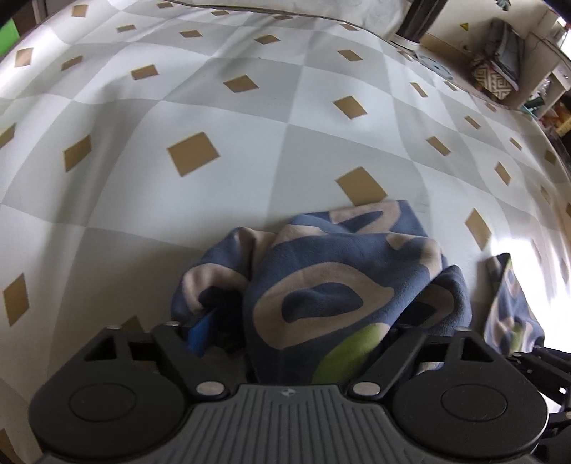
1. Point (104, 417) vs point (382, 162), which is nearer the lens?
point (104, 417)
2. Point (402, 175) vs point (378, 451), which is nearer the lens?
point (378, 451)
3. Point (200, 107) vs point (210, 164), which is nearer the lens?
point (210, 164)
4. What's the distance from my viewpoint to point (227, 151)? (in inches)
I'd estimate 9.5 in.
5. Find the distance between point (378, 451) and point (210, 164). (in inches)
About 9.6 in, straight-line.
